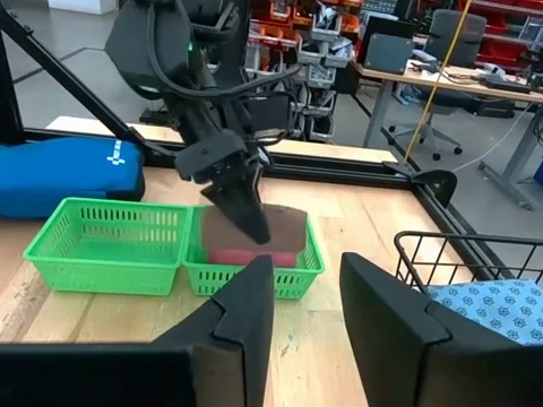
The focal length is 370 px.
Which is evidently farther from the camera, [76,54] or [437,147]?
[76,54]

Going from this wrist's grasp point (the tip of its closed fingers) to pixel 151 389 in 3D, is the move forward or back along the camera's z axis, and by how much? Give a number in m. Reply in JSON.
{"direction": "back", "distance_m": 0.073}

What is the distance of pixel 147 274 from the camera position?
14.69 inches

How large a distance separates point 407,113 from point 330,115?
171.1cm

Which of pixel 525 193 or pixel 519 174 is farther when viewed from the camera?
pixel 519 174

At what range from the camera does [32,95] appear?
9.181 feet

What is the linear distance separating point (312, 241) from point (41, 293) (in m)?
0.303

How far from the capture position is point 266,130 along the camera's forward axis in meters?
0.355

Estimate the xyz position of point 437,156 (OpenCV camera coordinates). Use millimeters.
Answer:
(1393, -394, 3058)

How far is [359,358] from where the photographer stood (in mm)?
89

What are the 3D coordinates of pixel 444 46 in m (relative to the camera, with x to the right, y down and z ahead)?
(1.352, -1.227, 2.843)

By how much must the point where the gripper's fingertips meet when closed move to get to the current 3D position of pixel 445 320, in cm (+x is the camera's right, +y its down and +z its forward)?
(2.1, 0.2, -4.4)

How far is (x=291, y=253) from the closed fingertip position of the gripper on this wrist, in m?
0.302

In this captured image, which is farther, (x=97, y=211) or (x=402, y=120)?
(x=402, y=120)

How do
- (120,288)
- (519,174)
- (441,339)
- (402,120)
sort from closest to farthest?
(441,339)
(120,288)
(519,174)
(402,120)

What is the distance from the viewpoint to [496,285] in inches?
14.02

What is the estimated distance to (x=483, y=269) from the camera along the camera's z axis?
497mm

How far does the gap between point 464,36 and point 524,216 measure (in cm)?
149.8

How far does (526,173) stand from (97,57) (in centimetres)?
418.9

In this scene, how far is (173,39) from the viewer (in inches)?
10.60

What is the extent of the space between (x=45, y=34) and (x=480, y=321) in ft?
17.017

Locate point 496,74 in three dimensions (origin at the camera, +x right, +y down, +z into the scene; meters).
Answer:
(1.503, -0.867, 2.425)

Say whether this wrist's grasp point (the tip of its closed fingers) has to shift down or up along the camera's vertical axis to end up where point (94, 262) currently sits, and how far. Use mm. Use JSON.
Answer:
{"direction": "down", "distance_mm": 39}

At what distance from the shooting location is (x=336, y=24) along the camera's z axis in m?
1.983

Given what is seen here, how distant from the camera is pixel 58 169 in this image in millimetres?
480

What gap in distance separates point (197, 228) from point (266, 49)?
191.5 centimetres

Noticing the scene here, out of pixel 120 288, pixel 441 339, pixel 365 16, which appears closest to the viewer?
pixel 441 339
